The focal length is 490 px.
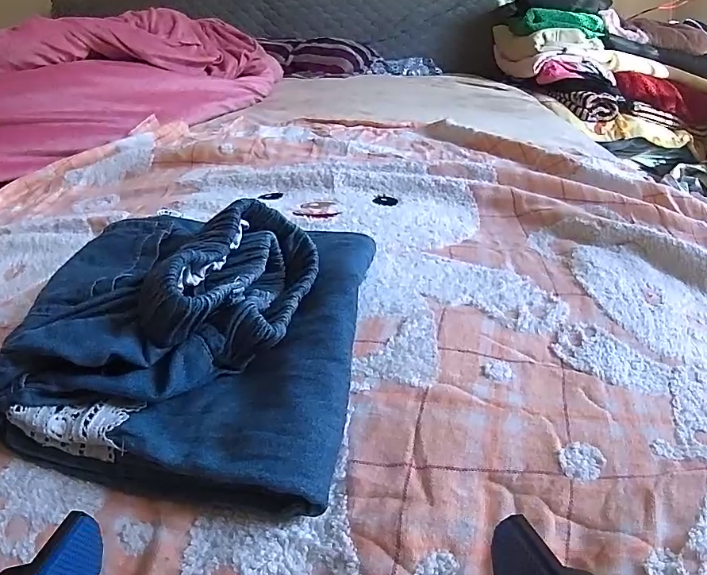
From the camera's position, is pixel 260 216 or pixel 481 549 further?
pixel 260 216

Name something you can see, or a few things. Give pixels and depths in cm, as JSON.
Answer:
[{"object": "bedspread", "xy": [578, 418], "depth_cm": 22.5}, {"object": "quilt", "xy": [94, 75], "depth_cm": 74.9}]

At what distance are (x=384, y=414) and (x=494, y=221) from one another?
11.30 inches

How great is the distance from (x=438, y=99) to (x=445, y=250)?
92.1 centimetres

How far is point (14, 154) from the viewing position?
625 mm

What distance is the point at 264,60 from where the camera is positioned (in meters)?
1.24

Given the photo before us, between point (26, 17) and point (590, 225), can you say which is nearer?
point (590, 225)

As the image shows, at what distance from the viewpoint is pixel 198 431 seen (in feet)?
0.64

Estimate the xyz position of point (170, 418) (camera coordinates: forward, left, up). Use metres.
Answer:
(0.204, 0.083, -0.058)

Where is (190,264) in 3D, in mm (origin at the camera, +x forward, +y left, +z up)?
(224, 77, 13)

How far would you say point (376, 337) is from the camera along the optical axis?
0.900 feet

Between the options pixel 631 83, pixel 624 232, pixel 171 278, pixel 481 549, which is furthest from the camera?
pixel 631 83

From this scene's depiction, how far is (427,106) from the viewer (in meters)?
1.07

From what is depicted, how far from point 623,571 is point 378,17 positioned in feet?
7.15

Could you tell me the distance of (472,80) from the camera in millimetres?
1694

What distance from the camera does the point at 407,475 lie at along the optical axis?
19.8cm

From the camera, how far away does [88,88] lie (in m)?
0.73

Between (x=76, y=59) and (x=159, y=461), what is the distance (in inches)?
36.19
